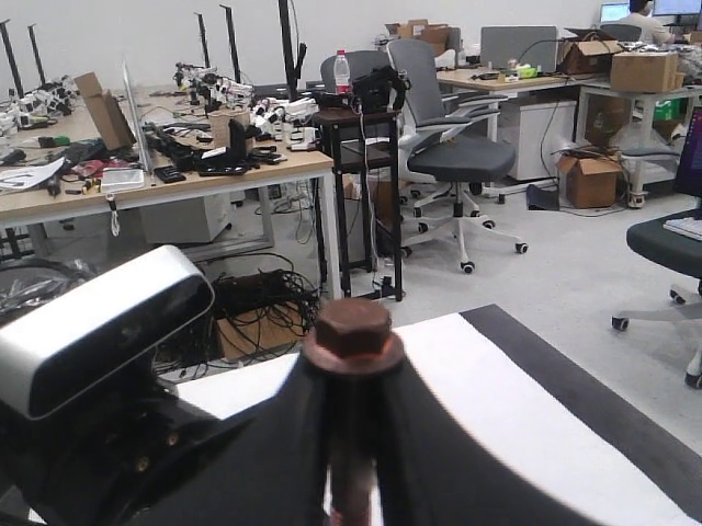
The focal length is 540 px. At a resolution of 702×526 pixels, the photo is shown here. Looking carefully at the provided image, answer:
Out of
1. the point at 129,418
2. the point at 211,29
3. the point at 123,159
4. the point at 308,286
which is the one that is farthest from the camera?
the point at 211,29

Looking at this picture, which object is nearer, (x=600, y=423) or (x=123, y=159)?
(x=600, y=423)

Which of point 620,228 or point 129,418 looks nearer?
point 129,418

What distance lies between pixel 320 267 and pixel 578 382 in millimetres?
1921

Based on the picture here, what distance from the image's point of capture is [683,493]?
1.767 ft

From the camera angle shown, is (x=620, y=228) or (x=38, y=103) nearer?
(x=38, y=103)

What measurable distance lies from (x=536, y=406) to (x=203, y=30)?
3.96 metres

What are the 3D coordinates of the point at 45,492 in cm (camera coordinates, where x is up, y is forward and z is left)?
(-9.8, 20.8, 11.8)

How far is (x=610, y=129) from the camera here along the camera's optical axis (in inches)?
137.93

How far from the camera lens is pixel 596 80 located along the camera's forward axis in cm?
341.1

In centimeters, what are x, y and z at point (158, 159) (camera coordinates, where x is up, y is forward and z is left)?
(29.4, 199.0, 71.5)

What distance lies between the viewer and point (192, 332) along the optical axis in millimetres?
2063

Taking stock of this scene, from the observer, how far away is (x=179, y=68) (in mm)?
3917

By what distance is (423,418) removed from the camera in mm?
87

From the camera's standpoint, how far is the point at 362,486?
10.6 centimetres

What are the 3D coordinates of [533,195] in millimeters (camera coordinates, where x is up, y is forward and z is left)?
(287, 3560, -1197)

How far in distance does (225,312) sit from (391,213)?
0.91 m

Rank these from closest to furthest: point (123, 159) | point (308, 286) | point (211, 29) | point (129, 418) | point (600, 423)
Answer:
point (129, 418), point (600, 423), point (123, 159), point (308, 286), point (211, 29)

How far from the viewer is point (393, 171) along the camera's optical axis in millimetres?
2350

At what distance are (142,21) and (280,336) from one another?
2.87 meters

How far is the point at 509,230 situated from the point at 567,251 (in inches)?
15.47

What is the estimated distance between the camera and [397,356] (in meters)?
0.11

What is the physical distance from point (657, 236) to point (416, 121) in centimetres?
115.1
